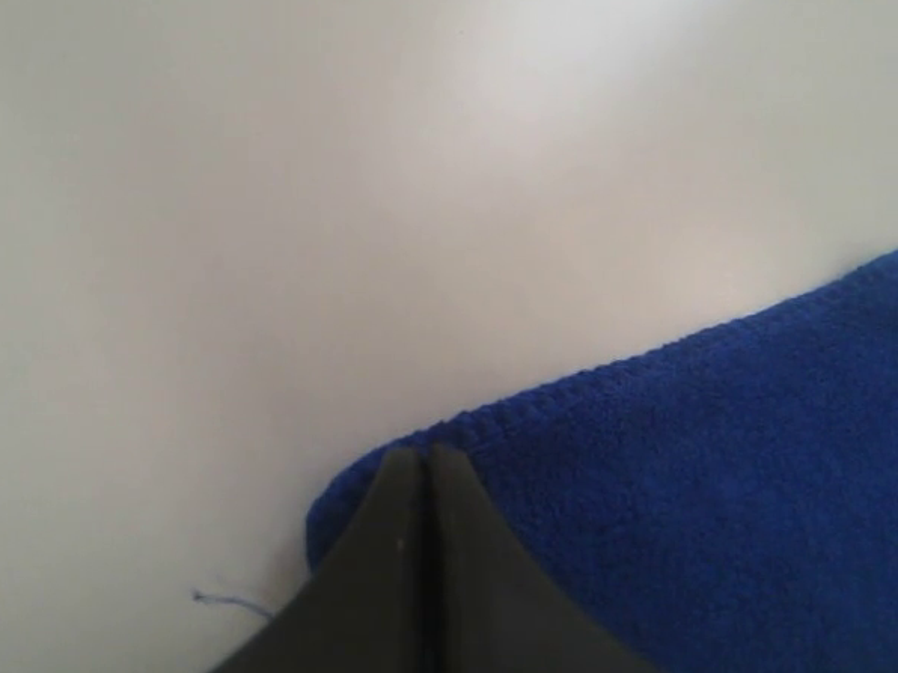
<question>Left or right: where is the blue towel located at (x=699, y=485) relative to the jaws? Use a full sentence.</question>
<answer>Relative to the end effector, the blue towel falls on the right.</answer>
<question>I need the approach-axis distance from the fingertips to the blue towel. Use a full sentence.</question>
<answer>The along-axis distance from the fingertips to the blue towel works out to 16 millimetres.</answer>
